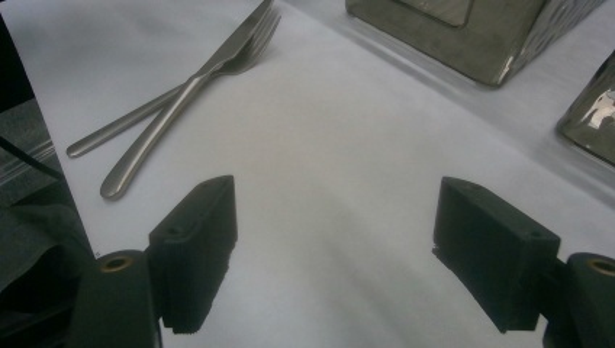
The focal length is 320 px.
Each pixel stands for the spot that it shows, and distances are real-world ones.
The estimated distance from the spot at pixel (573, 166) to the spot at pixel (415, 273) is 4 in.
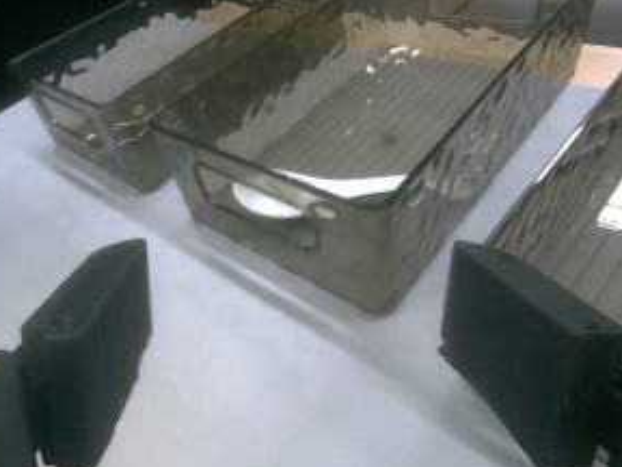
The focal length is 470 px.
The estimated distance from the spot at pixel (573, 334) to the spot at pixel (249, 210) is 8 in.
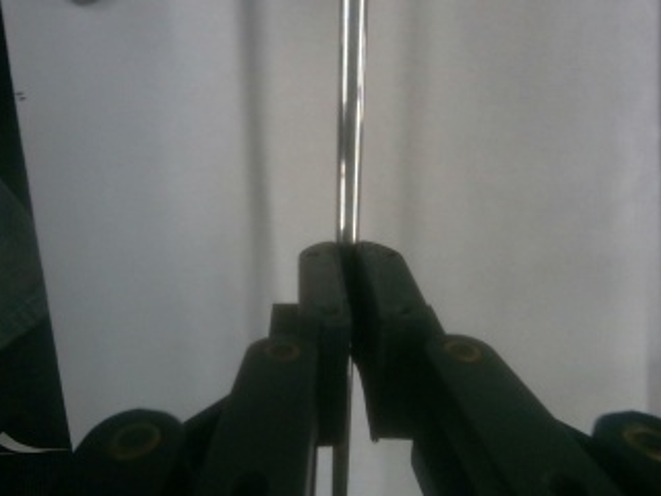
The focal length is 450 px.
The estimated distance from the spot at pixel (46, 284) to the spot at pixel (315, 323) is 5 in.
